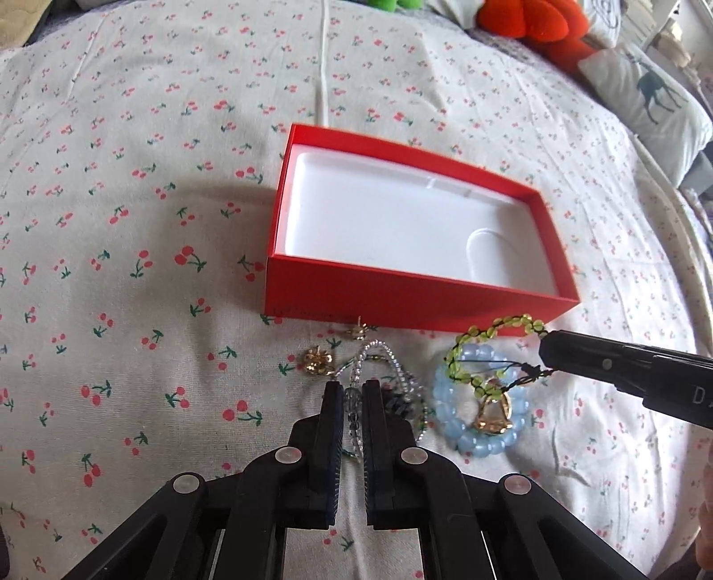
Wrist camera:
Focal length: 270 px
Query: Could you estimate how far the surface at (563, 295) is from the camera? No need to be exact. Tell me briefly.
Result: Somewhere near 18 centimetres.
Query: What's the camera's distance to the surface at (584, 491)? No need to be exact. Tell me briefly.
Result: Somewhere near 16 centimetres.
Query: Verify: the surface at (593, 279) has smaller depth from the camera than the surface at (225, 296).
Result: no
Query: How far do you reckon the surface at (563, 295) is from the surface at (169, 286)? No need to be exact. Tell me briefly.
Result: Somewhere around 24 centimetres.
